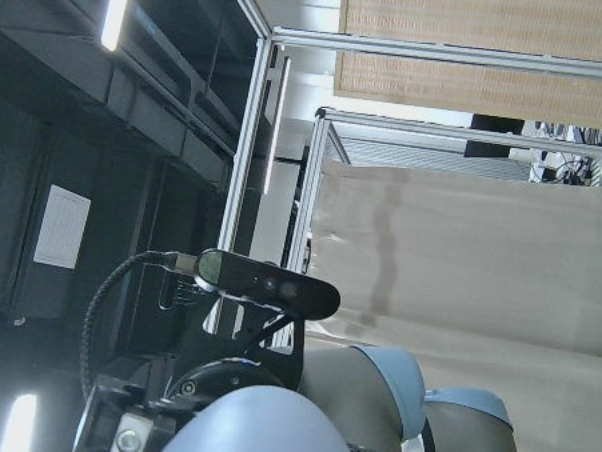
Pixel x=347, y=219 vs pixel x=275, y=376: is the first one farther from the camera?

Yes.

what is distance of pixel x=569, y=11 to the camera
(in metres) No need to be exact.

Close to 1.8 meters.

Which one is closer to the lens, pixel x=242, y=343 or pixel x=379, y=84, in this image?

The nearer one is pixel x=242, y=343.

